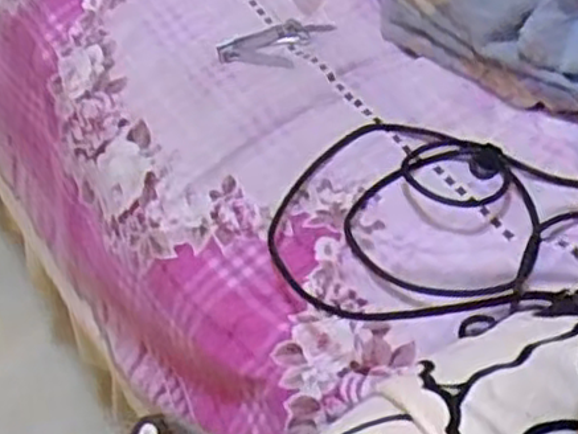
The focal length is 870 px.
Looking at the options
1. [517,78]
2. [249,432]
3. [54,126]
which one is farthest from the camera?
[54,126]

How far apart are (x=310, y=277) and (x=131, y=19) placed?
28.7 centimetres

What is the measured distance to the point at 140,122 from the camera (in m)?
0.670

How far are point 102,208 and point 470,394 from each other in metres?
0.426

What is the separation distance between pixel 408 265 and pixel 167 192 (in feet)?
0.617

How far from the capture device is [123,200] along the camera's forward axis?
66.0 cm

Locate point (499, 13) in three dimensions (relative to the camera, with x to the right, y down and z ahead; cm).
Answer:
(15.7, -15.2, 63.5)

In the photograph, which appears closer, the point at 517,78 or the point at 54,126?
the point at 517,78

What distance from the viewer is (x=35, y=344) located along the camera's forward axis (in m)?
1.032

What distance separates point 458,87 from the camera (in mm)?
672

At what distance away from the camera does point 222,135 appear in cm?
65.4

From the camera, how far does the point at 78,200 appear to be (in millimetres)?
728

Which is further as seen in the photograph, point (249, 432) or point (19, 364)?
point (19, 364)

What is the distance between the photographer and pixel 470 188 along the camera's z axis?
61.2 centimetres

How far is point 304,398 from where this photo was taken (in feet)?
1.773

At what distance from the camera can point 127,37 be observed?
0.714 metres

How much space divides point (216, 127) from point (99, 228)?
0.124 meters

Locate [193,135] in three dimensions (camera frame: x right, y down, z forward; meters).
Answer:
(-0.071, -0.061, 0.655)

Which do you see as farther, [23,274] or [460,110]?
[23,274]

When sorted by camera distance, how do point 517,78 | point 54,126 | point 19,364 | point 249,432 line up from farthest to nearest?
point 19,364 > point 54,126 > point 517,78 > point 249,432

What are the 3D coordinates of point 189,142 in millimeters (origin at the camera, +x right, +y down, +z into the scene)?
(-73, -56, 652)

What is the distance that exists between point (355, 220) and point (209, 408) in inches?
6.69

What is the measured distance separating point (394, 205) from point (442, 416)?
29.8cm
